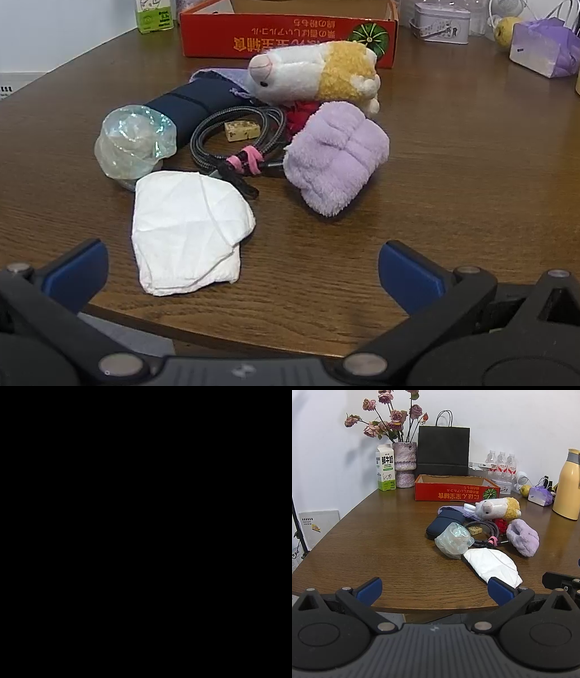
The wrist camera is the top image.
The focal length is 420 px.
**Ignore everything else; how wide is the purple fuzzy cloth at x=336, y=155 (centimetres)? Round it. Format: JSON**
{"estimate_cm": 6}

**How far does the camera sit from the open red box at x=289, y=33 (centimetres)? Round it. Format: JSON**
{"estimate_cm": 58}

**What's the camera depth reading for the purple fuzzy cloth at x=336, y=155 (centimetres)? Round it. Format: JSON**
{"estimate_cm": 27}

